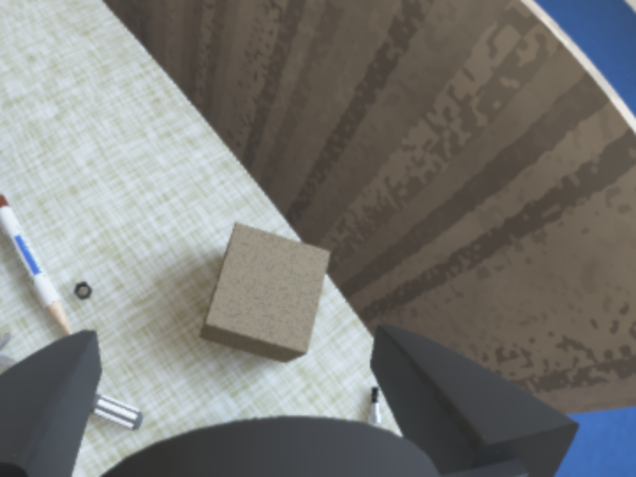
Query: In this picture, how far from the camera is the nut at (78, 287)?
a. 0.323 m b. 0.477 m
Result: a. 0.323 m
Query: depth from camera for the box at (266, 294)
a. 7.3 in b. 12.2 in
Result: b. 12.2 in
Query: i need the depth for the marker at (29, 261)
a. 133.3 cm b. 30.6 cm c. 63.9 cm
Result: b. 30.6 cm
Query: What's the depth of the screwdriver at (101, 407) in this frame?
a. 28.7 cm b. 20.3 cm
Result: a. 28.7 cm
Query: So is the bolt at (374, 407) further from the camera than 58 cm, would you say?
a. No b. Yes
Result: a. No
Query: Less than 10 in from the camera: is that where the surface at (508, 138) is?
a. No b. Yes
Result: a. No
